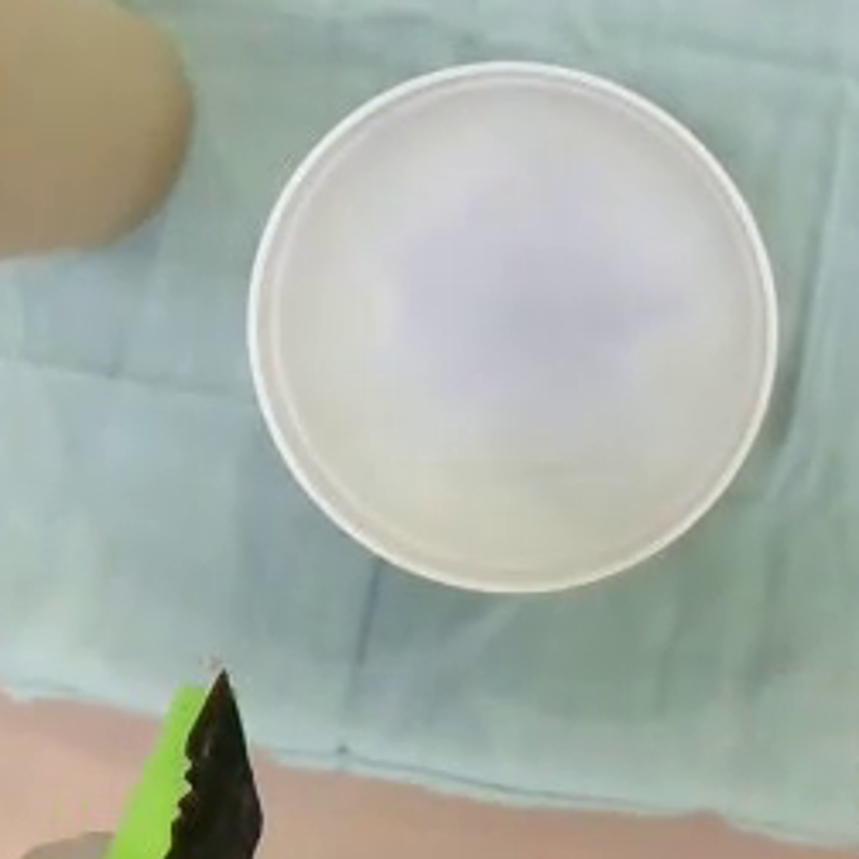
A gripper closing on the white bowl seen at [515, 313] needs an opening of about 114 millimetres.
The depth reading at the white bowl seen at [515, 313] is 309 millimetres.
